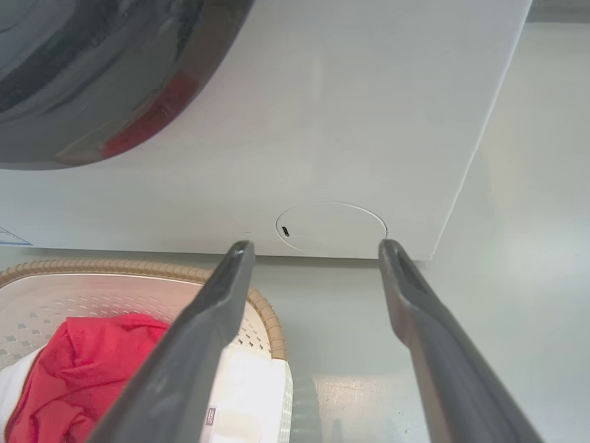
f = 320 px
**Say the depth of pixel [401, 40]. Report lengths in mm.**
That's 186 mm.

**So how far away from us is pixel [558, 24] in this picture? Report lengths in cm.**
Approximately 65 cm.

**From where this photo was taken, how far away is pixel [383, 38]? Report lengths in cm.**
19 cm.

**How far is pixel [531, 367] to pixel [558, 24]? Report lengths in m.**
My estimate is 0.76 m.

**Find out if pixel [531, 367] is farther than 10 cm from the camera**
yes

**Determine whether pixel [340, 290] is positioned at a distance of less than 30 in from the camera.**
yes

